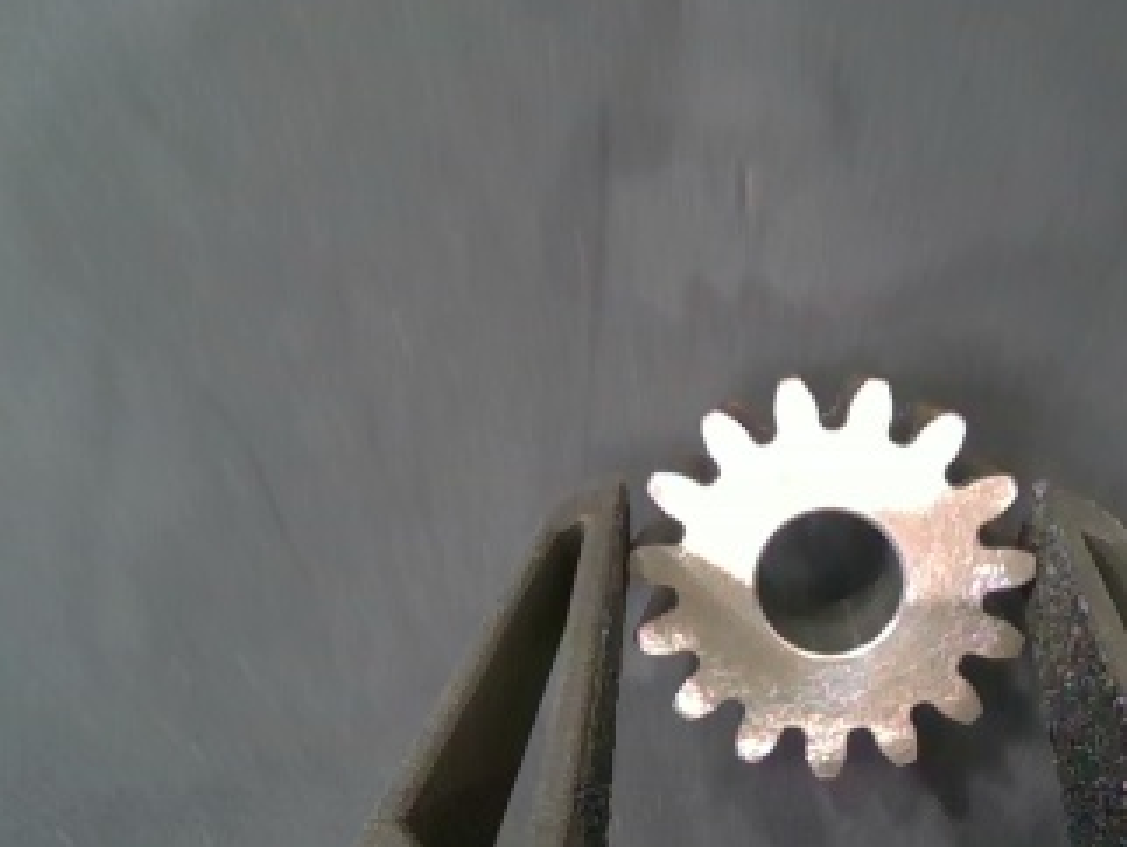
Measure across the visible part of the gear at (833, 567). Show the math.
Real span ≈ 4.1 cm
Endpoints: (802, 733), (869, 382)
Span in the image = sqrt((869 - 802)^2 + (733 - 382)^2) = 357 px
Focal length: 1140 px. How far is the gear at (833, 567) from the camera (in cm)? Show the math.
Distance = focal length * real span / span in the image = 1140 * 4.1 / 357 = 13.1 cm
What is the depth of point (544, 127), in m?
0.158
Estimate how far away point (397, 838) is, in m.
0.076
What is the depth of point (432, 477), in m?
0.163
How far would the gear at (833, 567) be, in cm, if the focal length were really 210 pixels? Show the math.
Distance = focal length * real span / span in the image = 210 * 4.1 / 357 = 2.4 cm
